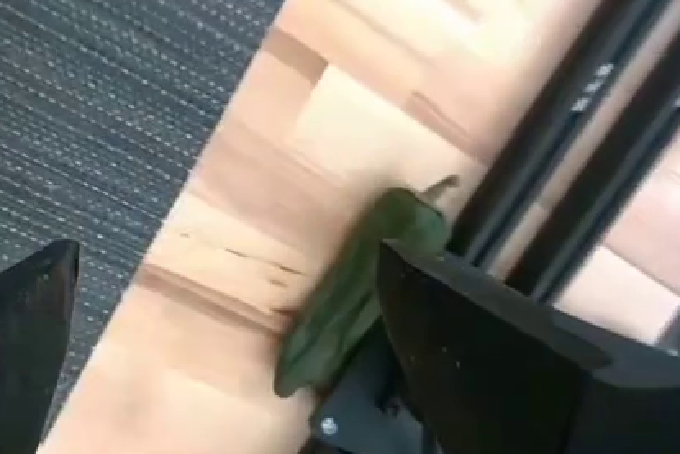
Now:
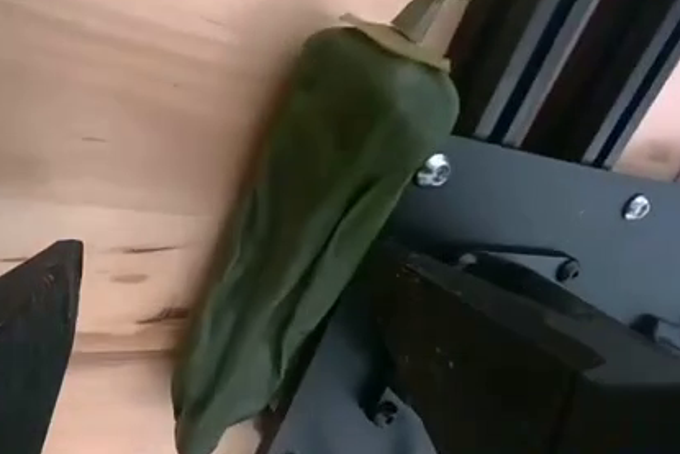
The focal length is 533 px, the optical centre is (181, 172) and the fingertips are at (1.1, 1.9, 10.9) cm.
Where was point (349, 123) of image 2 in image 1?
[397, 225]
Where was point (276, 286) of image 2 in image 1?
[343, 305]
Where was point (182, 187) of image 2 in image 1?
[313, 243]
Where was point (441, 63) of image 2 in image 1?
[444, 213]
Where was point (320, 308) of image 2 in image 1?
[365, 324]
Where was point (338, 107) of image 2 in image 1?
[394, 218]
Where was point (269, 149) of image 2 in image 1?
[359, 235]
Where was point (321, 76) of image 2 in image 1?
[388, 204]
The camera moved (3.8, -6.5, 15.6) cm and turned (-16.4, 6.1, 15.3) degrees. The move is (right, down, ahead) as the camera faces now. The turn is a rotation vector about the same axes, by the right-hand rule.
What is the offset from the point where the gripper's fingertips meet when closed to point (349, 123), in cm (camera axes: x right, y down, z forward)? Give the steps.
Same point in image 1: (397, 225)
Lens distortion: small
Without the rotation = (397, 225) rotated by (16.4, -6.1, -15.3) degrees = (324, 22)
Disparity in y = 22 - 123 = -101 px
Pixels from centre = 22 - 172 = -150 px
Depth = (focal length * move down - pixels from centre * move ahead) / disparity = (533 * (-6.5) - (-150) * 15.6) / (-101) = (-3464.5 - (-2340)) / (-101) = -1124.5 / (-101) = 11.1 cm
Right of the camera = (x - centre x) * depth / focal length = (349 - 181) * 11.1 / 533 = 3.5 cm
Down from the camera = (y - centre y) * depth / focal length = (123 - 172) * 11.1 / 533 = -1.0 cm
From the fingertips = (right, down, depth) - fingertips = (3.5, -1.0, 11.1) - (1.1, 1.9, 10.9) = (2.4, -2.9, 0.2) cm
Would closing now pinch that exact spot? no
